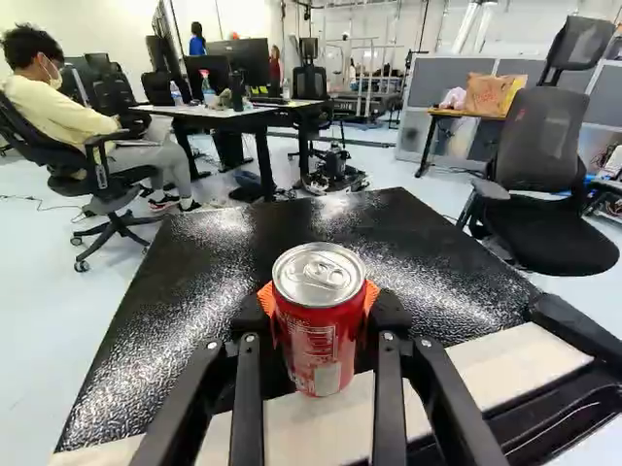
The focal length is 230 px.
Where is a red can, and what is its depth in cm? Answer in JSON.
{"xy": [321, 335], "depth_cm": 12.6}
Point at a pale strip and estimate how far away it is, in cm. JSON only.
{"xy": [521, 365], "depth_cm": 19.5}
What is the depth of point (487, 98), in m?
2.117
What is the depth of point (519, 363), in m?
0.197
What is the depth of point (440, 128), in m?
2.872
